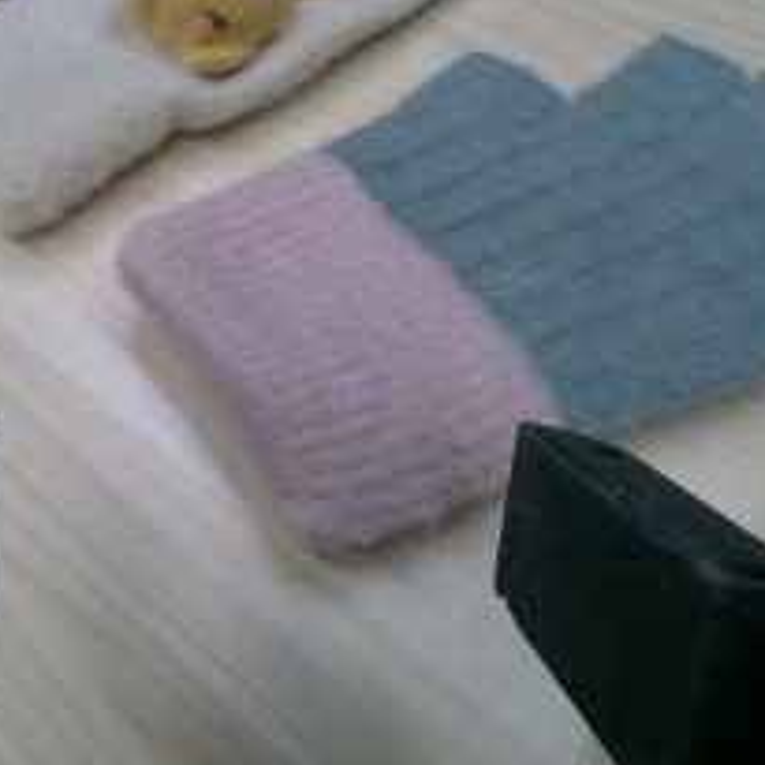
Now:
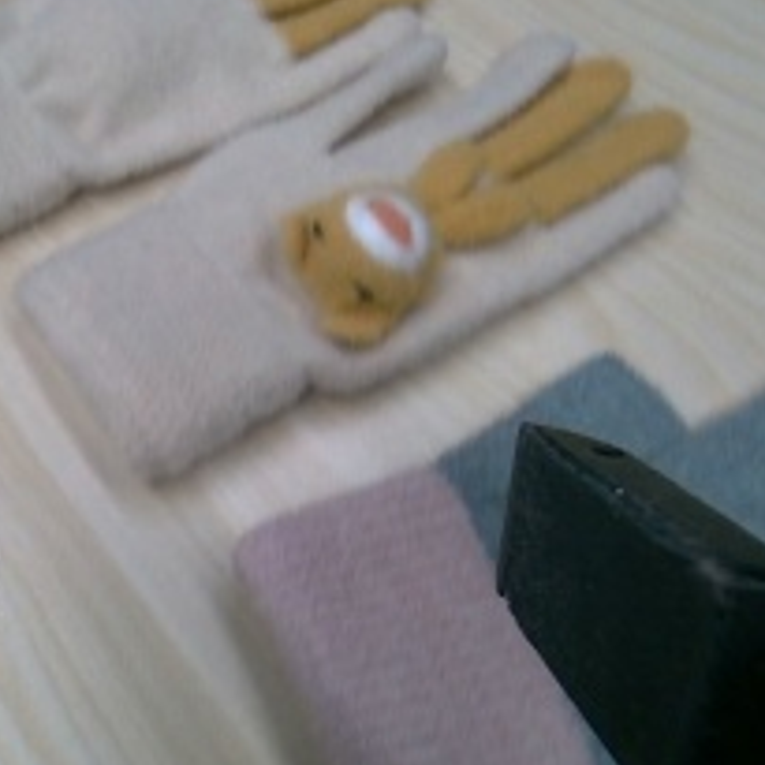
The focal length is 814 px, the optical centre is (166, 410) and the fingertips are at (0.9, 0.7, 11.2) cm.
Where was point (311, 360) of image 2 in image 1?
[174, 90]
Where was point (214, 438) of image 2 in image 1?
[84, 180]
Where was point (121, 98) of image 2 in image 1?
out of view
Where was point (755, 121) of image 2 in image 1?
out of view
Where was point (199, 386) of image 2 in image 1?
[60, 120]
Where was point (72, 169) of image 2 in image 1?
out of view
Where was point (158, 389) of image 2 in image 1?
[16, 129]
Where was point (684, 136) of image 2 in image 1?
out of view
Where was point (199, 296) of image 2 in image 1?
[50, 58]
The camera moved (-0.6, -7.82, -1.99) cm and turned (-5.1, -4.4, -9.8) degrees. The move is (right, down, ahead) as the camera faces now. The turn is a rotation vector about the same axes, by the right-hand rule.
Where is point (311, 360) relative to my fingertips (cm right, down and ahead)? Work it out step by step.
Match in image 1: (174, 90)
Lens distortion: small
With the camera's turn undone = (174, 90) rotated by (5.1, 4.4, 9.8) degrees = (301, 13)
Parallax in y = 13 - 360 = -347 px
Pixels from centre = 13 - 410 = -397 px
Depth = (focal length · move down - pixels from centre · move ahead) / parallax = (814 · (-7.82) - (-397) · (-1.99)) / (-347) = (-6365.48 - 790.03) / (-347) = -7155.51 / (-347) = 20.6 cm
Right of the camera = (x - centre x) · depth / focal length = (311 - 166) · 20.6 / 814 = 3.7 cm
Down from the camera = (y - centre y) · depth / focal length = (360 - 410) · 20.6 / 814 = -1.3 cm
From the fingertips = (right, down, depth) - fingertips = (3.7, -1.3, 20.6) - (0.9, 0.7, 11.2) = (2.8, -2.0, 9.4) cm
Between the fingers? no
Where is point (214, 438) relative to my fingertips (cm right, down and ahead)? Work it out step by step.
Match in image 1: (84, 180)
Lens distortion: small
With the camera's turn undone = (84, 180) rotated by (5.1, 4.4, 9.8) degrees = (193, 95)
Parallax in y = 95 - 438 = -343 px
Pixels from centre = 95 - 410 = -315 px
Depth = (focal length · move down - pixels from centre · move ahead) / parallax = (814 · (-7.82) - (-315) · (-1.99)) / (-343) = (-6365.48 - 626.85) / (-343) = -6992.33 / (-343) = 20.4 cm
Right of the camera = (x - centre x) · depth / focal length = (214 - 166) · 20.4 / 814 = 1.2 cm
Down from the camera = (y - centre y) · depth / focal length = (438 - 410) · 20.4 / 814 = 0.7 cm
From the fingertips = (right, down, depth) - fingertips = (1.2, 0.7, 20.4) - (0.9, 0.7, 11.2) = (0.3, 0.0, 9.2) cm
Between the fingers? no
